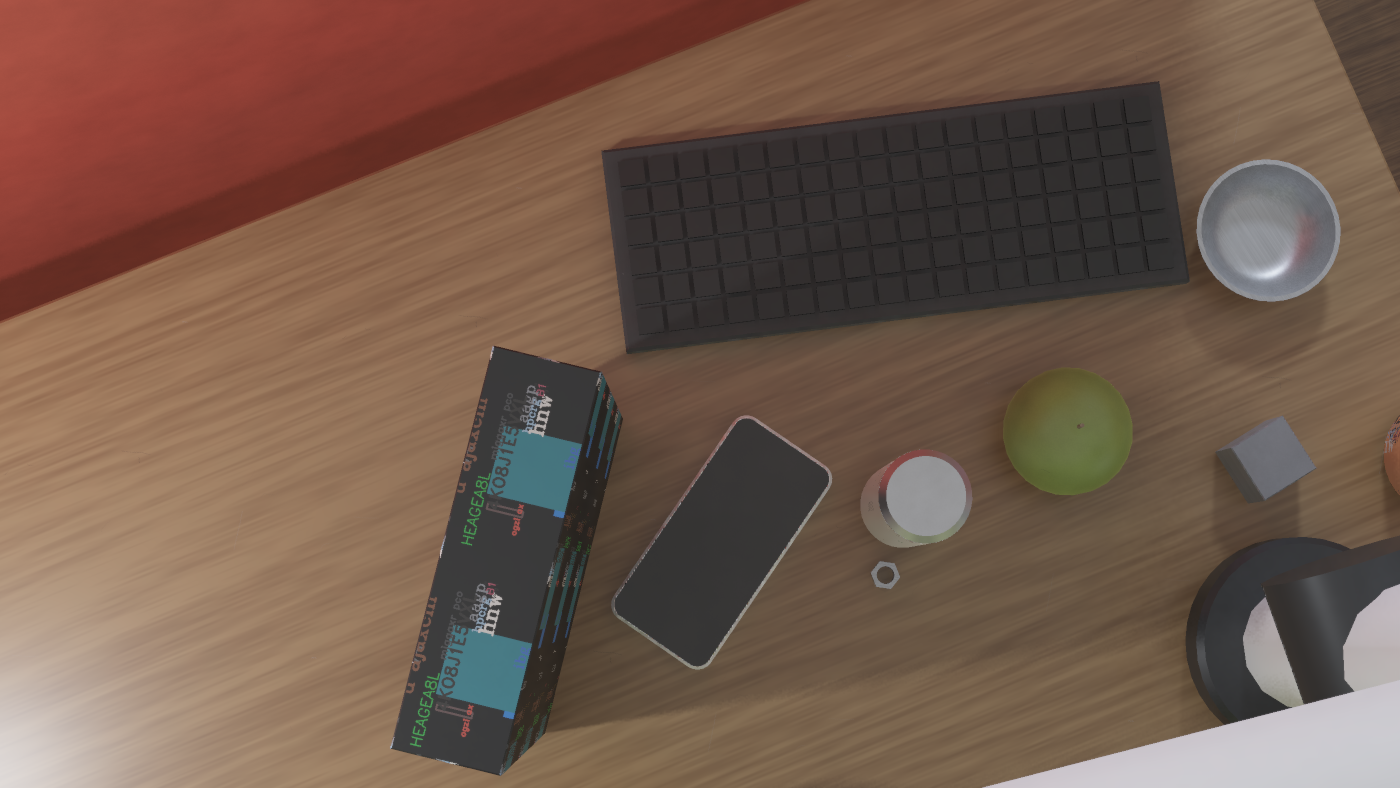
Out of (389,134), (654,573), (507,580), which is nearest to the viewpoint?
(507,580)

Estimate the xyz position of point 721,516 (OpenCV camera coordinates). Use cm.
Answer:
(1.3, 7.7, 123.3)

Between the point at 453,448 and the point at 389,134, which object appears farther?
the point at 389,134

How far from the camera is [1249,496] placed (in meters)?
1.23

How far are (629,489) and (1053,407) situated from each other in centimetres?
26.9

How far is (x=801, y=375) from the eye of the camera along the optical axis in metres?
1.25

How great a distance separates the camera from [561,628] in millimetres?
1139

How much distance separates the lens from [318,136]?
4.504 feet

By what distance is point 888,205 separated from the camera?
1243mm

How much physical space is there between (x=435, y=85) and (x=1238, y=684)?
2.178 feet

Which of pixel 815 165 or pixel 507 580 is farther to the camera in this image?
pixel 815 165

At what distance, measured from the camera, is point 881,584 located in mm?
1228

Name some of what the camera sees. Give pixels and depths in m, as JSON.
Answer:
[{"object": "bowl", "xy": [1268, 230], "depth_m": 1.255}, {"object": "box", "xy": [510, 564], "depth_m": 0.961}]

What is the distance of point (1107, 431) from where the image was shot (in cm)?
117.7

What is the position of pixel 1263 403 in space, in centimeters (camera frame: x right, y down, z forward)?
(35.7, 0.6, 124.8)

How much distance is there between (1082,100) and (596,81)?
0.42 meters

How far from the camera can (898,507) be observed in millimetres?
1107

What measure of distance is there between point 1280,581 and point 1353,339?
25.7 cm
